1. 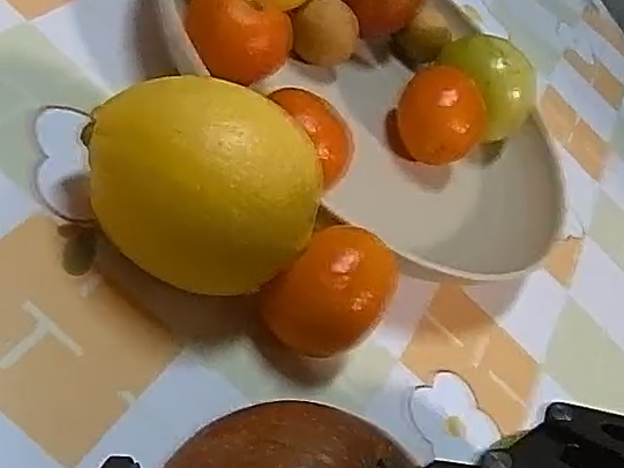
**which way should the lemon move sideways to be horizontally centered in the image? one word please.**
right

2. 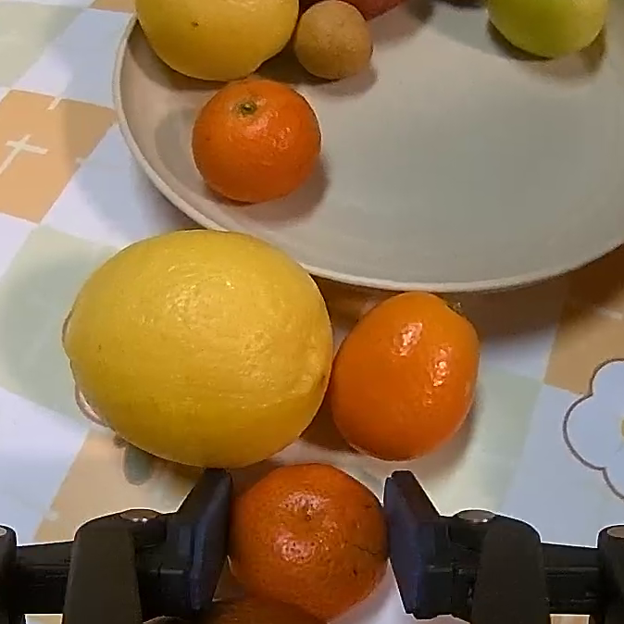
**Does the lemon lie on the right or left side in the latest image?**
left

